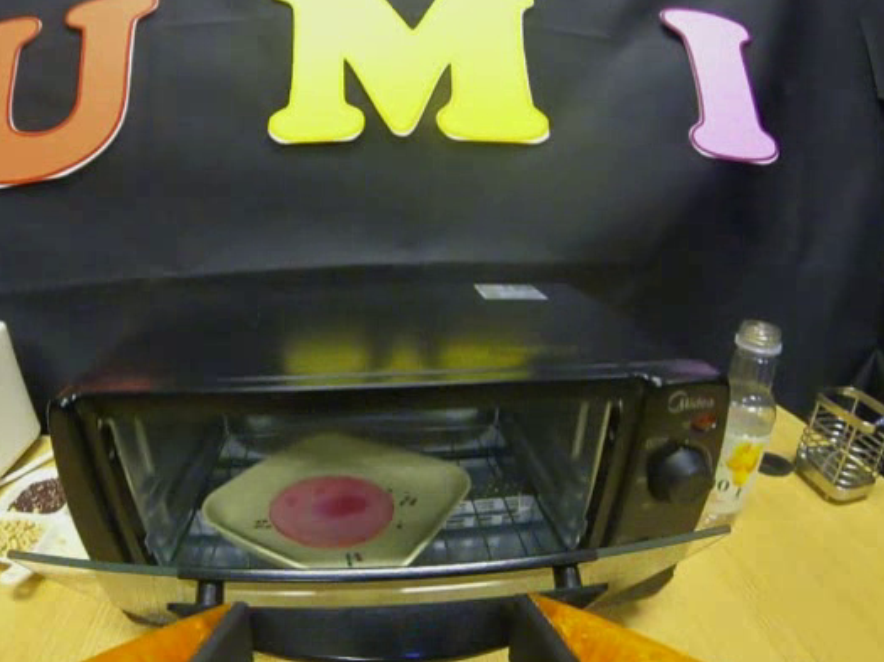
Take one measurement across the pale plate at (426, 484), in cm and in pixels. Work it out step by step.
Actual size ≈ 16.2 cm
Opposite edges: (206, 501), (460, 501)
Size in the image = 460 - 206 = 254 px
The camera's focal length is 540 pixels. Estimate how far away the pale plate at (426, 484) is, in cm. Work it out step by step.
Distance = focal length × actual size / size in the image = 540 × 16.2 / 254 = 34.4 cm
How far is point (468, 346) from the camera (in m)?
0.258
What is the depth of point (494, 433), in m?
0.426
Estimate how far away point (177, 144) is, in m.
0.502
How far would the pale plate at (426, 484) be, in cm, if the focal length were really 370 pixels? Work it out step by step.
Distance = focal length × actual size / size in the image = 370 × 16.2 / 254 = 23.6 cm
